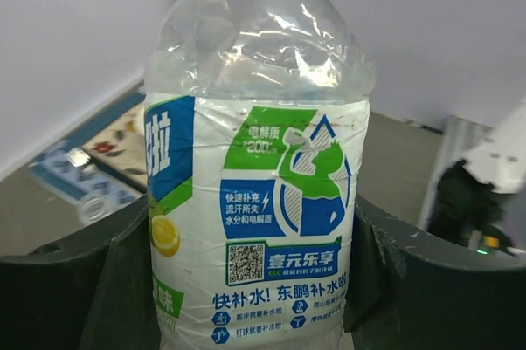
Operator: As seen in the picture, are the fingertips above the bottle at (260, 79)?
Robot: No.
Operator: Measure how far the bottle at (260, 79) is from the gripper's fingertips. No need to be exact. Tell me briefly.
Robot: The bottle at (260, 79) is 74 mm away.
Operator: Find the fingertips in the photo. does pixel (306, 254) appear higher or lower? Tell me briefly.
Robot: In the photo, pixel (306, 254) appears lower than the fingertips.
